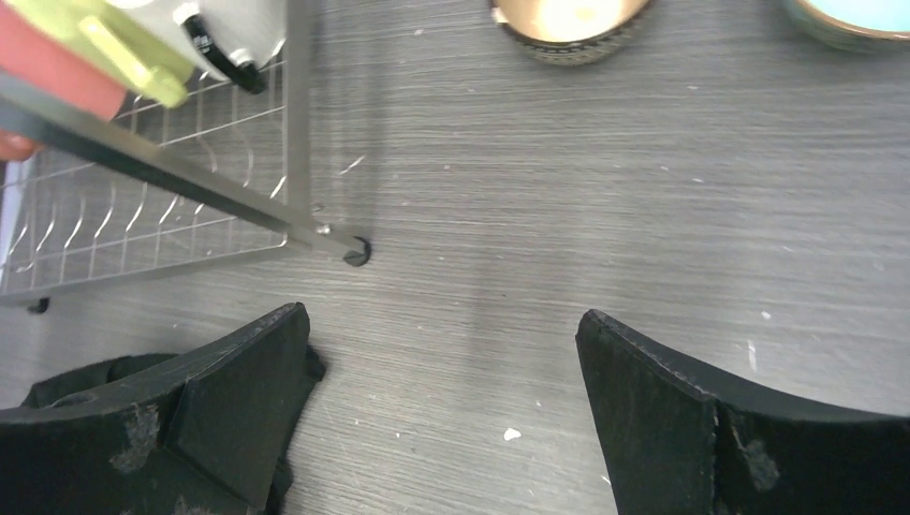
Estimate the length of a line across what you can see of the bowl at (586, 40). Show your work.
Real size ≈ 7.7 cm
Opposite edges: (507, 33), (635, 33)
Size in pixels = 635 − 507 = 128 px
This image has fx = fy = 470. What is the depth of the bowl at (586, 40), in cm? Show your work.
Depth = focal length × real size ÷ size in pixels = 470 × 7.7 ÷ 128 = 28.3 cm
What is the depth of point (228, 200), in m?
0.23
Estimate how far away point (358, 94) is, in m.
0.39
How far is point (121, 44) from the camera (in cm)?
32.6
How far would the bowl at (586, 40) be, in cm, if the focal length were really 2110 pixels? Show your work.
Depth = focal length × real size ÷ size in pixels = 2110 × 7.7 ÷ 128 = 126.9 cm
